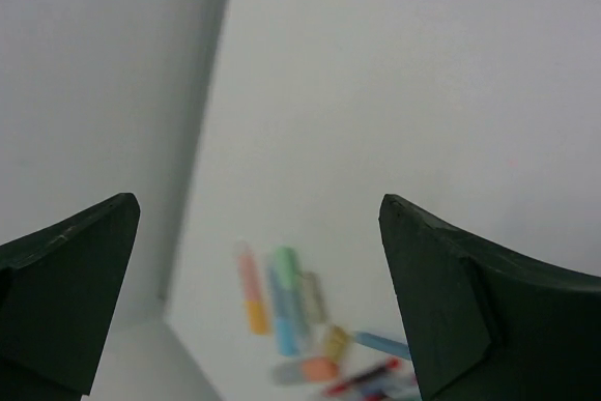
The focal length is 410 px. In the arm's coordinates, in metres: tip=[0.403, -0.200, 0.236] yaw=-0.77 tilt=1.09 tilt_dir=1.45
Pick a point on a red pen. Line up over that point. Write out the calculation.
Red pen: at (364, 376)
Where the gripper would land: (496, 158)
Offset right in the picture ~ -0.109 m
Offset up in the picture ~ -0.224 m
Picture right, in the arm's axes = (cos(yaw), sin(yaw)) = (cos(-0.77), sin(-0.77)) = (0.718, -0.696)
Picture up, in the arm's axes = (-sin(yaw), cos(yaw)) = (0.696, 0.718)
Move = offset right * picture right + offset up * picture up = -0.109 * (0.718, -0.696) + (-0.224) * (0.696, 0.718) = (-0.234, -0.085) m
Goal = tip + move = (0.403, -0.200) + (-0.234, -0.085) = (0.169, -0.285) m
Distance to move = sqrt((-0.234)**2 + (-0.085)**2) = 0.249 m
Lined up to begin with (within 0.02 m)? 0.249 >= 0.02, so no
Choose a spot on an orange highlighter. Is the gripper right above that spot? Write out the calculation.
Orange highlighter: at (251, 292)
Where the gripper would land: (496, 158)
Offset right in the picture ~ -0.268 m
Offset up in the picture ~ -0.186 m
Picture right, in the arm's axes = (cos(yaw), sin(yaw)) = (cos(-0.77), sin(-0.77)) = (0.718, -0.696)
Picture up, in the arm's axes = (-sin(yaw), cos(yaw)) = (0.696, 0.718)
Move = offset right * picture right + offset up * picture up = -0.268 * (0.718, -0.696) + (-0.186) * (0.696, 0.718) = (-0.322, 0.053) m
Goal = tip + move = (0.403, -0.200) + (-0.322, 0.053) = (0.081, -0.147) m
Distance to move = sqrt((-0.322)**2 + 0.053**2) = 0.326 m
Lined up (within 0.02 m)? 0.326 >= 0.02, so no
